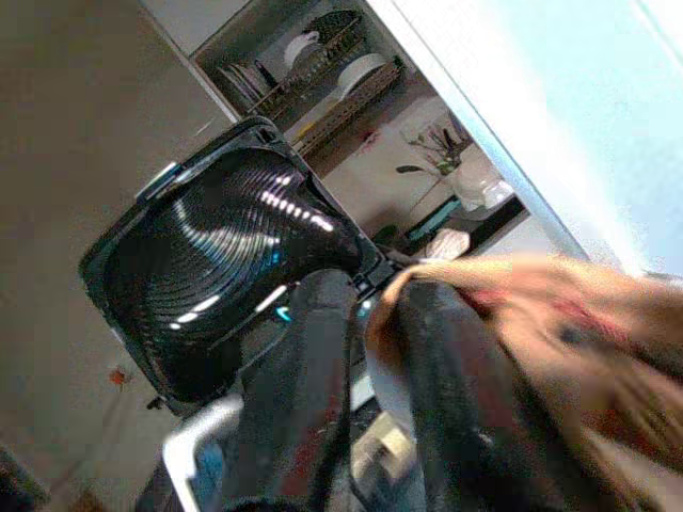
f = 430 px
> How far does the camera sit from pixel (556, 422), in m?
0.065 m
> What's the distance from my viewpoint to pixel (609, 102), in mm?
225 mm
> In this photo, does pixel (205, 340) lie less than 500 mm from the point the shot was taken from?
no
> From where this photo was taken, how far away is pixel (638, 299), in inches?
3.3 in
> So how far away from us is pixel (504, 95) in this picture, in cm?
30.0 cm
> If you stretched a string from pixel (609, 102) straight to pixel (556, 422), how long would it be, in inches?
8.6 in
